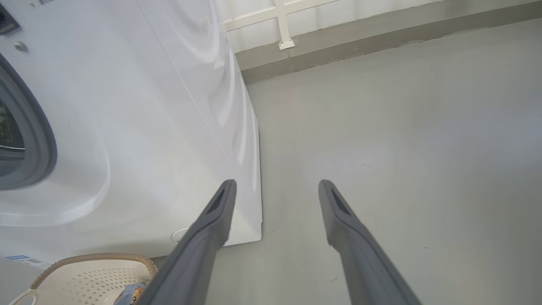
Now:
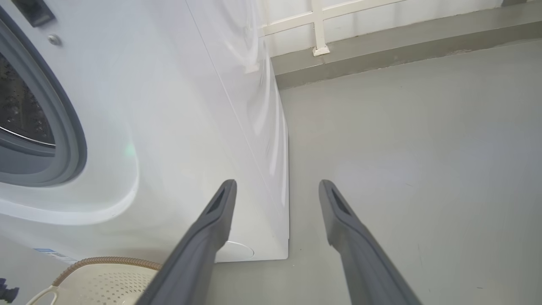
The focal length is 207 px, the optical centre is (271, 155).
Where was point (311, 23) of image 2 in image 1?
[275, 18]
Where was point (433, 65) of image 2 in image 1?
[389, 56]
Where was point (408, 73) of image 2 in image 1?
[367, 63]
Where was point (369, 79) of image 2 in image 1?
[332, 70]
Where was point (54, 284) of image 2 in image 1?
[32, 287]
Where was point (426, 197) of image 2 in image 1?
[380, 175]
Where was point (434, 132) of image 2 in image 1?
[388, 117]
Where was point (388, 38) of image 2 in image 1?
[349, 31]
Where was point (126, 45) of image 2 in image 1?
[88, 52]
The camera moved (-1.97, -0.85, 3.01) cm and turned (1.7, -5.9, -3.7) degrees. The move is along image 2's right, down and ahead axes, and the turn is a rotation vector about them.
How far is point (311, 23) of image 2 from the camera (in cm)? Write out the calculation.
Match in image 1: (275, 18)
Lens distortion: small
With the camera's turn undone = (275, 18) rotated by (-1.7, 5.9, 3.7) degrees = (305, 27)
Parallax in x = 305 - 311 = -6 px, too small to triangulate
Depth by eye ≈ 79.4 cm
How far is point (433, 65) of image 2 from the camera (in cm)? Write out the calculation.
Match in image 1: (389, 56)
Lens distortion: too large to triangulate
Depth by eye ≈ 74.0 cm
